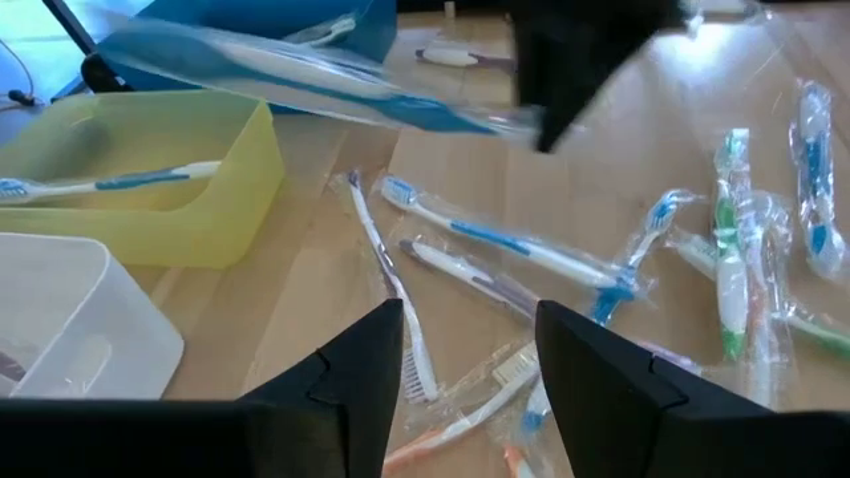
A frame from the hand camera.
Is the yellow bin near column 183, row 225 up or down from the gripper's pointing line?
Down
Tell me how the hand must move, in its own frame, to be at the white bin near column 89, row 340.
Left by 16.4 cm, down by 5.2 cm and forward by 6.9 cm
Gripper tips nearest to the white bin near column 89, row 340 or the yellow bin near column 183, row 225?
The white bin
